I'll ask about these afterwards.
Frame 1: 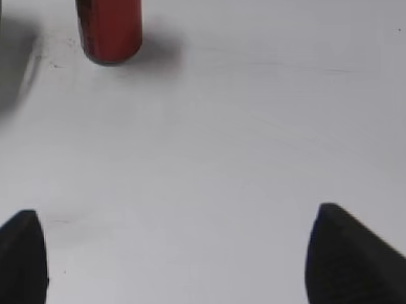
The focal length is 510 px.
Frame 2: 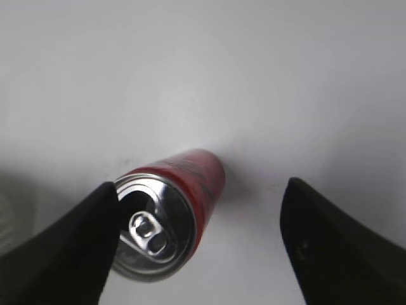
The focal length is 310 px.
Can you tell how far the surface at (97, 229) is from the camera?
~9.7 cm.
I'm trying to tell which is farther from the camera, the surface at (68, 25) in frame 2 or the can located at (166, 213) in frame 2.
The surface at (68, 25) in frame 2.
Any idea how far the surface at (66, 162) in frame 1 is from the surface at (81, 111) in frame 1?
~5.2 cm.
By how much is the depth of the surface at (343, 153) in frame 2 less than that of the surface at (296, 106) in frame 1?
18.1 cm.
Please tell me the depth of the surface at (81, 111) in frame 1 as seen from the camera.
~41.6 cm.
